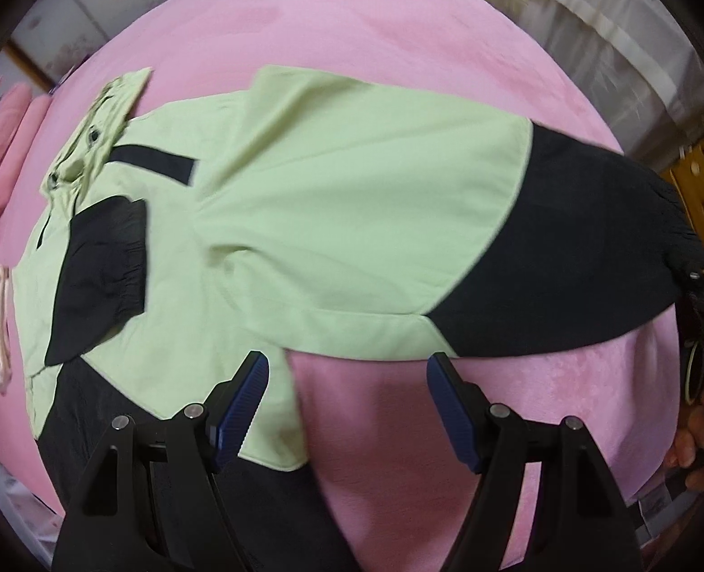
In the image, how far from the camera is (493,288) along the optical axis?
13.9 centimetres

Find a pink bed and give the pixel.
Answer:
[401, 53]

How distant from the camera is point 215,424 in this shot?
0.062 metres

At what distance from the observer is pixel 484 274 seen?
0.141m

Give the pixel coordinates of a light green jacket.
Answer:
[338,211]

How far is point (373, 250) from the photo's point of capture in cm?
15.0

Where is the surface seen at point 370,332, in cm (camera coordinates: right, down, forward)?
(1.0, 2.5, 14.5)

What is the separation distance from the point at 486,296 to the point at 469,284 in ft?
0.038

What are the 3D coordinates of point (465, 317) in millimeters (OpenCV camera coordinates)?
(60, 17, 138)

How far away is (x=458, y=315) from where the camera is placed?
0.139m

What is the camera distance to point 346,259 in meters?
0.150

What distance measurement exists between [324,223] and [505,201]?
0.365 feet

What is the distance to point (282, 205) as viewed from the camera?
157 millimetres

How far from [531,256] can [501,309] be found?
3.9cm

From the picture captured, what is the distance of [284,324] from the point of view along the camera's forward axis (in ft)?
0.493
